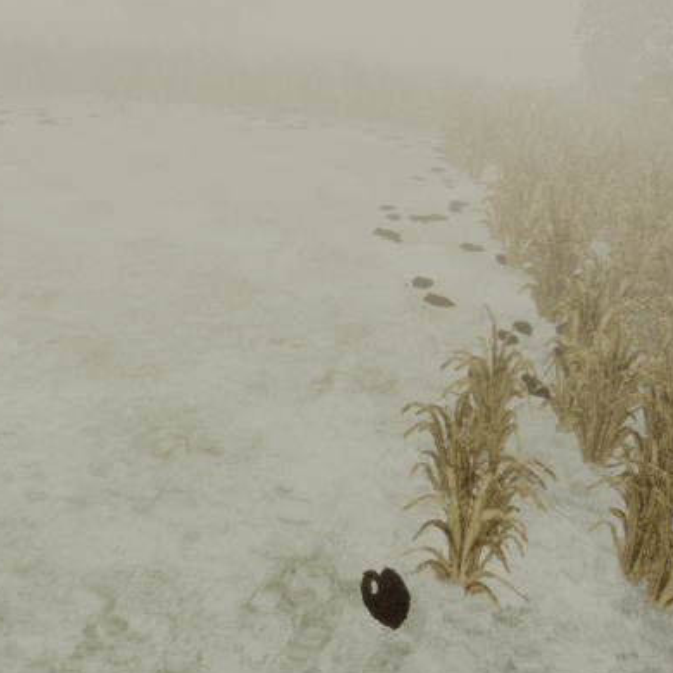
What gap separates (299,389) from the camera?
7.14 m

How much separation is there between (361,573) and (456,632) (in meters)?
0.91

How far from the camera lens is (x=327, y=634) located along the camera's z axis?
4.50 m

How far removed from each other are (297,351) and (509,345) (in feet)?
10.1

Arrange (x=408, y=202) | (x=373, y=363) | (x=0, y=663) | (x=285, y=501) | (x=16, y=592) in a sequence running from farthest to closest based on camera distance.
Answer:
(x=408, y=202) → (x=373, y=363) → (x=285, y=501) → (x=16, y=592) → (x=0, y=663)

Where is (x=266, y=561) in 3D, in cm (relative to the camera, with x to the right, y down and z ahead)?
(-62, 200, 505)

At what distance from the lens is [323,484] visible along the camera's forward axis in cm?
584

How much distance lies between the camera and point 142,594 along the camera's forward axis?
15.5ft

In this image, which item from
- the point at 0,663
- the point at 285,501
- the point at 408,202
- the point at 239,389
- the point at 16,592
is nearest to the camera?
the point at 0,663

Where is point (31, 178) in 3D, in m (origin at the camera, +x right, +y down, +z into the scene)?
(-7.32, -3.82, 13.08)

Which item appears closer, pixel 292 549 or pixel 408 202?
pixel 292 549

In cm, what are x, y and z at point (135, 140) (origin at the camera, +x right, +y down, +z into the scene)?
(-612, -600, 1654)

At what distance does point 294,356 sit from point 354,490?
2493 millimetres

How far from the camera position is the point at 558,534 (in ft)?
17.1

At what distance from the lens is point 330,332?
27.3ft

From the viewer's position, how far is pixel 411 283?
9812 millimetres

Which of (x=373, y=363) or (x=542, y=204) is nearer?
(x=373, y=363)

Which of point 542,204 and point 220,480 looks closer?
point 220,480

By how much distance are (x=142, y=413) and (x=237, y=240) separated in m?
5.21

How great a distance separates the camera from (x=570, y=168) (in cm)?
1086

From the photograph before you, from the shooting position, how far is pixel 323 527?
5393mm

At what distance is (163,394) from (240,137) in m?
13.1
